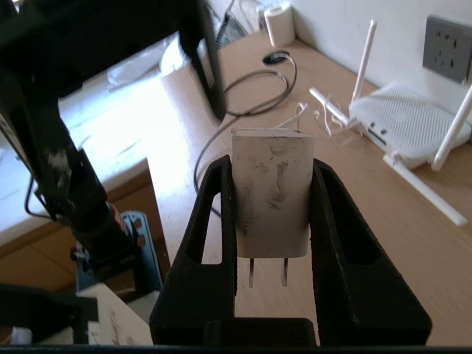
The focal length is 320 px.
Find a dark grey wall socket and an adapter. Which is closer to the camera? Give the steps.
Dark grey wall socket: at (449, 48), depth ≈ 48.8 cm
Adapter: at (271, 196), depth ≈ 10.9 cm
Compare the depths: 10.9 < 48.8
Closer: adapter
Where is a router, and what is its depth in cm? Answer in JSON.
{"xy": [403, 122], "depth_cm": 57.3}
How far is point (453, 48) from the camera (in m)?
0.48
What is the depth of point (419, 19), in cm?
52.8
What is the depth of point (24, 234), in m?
1.36
